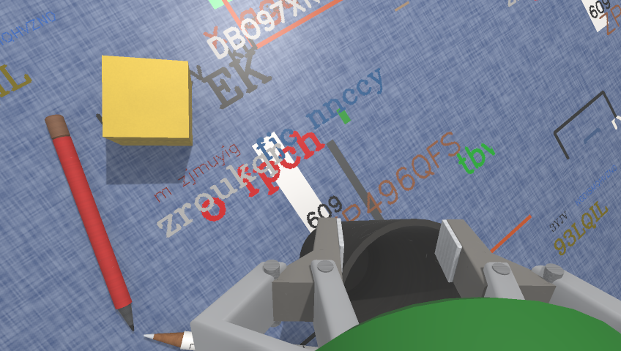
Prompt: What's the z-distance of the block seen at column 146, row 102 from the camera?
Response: roughly 18.8 cm

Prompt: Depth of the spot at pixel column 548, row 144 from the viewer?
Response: roughly 31.3 cm

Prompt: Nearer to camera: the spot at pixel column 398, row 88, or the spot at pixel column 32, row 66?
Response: the spot at pixel column 32, row 66

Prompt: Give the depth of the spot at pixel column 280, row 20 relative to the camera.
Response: roughly 25.1 cm

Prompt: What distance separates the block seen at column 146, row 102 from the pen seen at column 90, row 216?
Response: roughly 7.8 cm

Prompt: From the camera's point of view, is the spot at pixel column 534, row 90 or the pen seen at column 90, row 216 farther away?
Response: the spot at pixel column 534, row 90

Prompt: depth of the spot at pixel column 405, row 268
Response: roughly 22.1 cm

